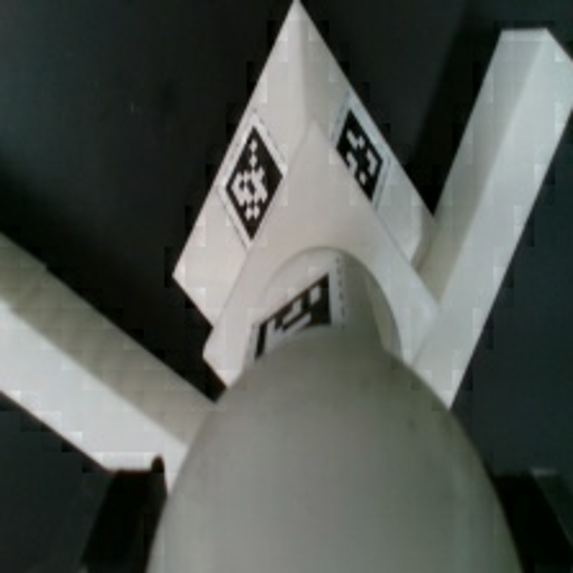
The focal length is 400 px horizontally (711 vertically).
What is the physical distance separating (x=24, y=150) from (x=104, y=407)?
0.238 feet

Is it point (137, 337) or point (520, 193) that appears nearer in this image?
point (520, 193)

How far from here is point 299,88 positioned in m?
0.16

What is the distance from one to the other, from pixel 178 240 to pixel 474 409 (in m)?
0.16

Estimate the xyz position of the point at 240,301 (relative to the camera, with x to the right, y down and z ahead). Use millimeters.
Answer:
(-16, 3, 143)

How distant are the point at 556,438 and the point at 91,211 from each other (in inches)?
9.56

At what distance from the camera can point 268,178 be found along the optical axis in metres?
0.17

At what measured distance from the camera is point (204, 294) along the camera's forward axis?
0.18m

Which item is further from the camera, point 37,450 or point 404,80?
point 37,450

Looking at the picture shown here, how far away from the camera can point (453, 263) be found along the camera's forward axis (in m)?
0.16

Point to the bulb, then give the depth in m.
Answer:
(322, 476), 0.063 m

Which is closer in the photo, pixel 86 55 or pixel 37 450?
pixel 86 55

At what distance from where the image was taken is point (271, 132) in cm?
16.6

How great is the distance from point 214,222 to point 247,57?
4.2 cm

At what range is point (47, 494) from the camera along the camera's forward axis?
0.21 metres

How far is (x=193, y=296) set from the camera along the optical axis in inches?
7.18

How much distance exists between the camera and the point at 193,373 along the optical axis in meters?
0.20

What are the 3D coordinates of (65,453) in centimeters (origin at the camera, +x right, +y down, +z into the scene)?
(-11.0, 4.7, 20.4)
